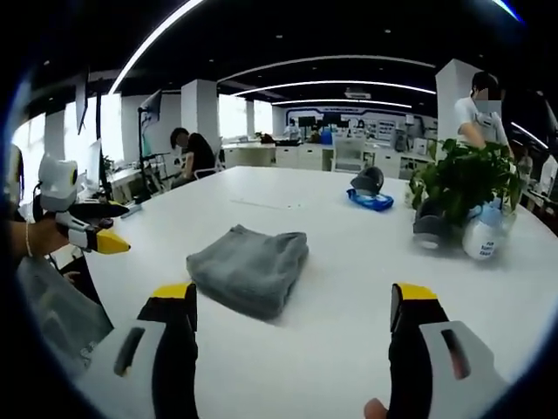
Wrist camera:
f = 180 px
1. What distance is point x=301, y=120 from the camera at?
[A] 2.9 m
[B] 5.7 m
B
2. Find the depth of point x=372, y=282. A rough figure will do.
0.3 m
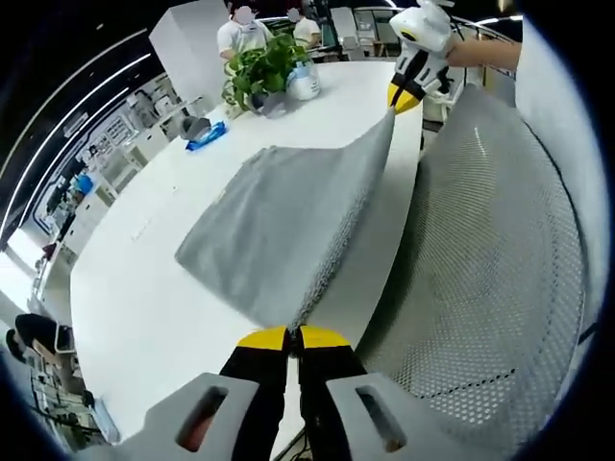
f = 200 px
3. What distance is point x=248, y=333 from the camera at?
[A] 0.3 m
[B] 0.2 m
B
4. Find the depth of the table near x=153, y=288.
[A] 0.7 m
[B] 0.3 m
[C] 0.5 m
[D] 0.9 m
B
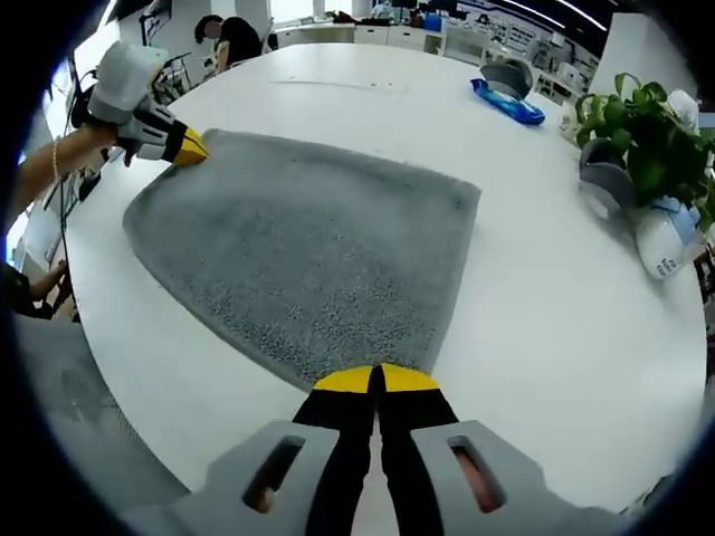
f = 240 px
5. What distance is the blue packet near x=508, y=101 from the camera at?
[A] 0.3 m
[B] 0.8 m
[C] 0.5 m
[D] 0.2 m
A
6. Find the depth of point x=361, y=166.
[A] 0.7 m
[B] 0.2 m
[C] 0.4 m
B
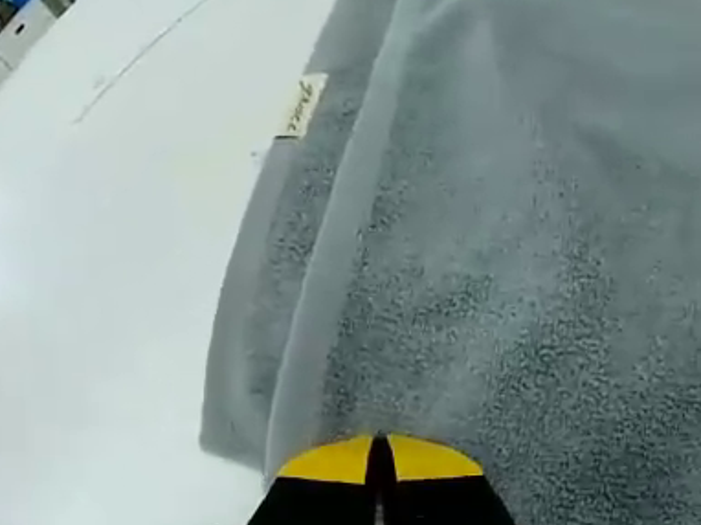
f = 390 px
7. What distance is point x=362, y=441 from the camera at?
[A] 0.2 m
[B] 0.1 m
B
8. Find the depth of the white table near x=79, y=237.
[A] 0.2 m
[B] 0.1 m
A
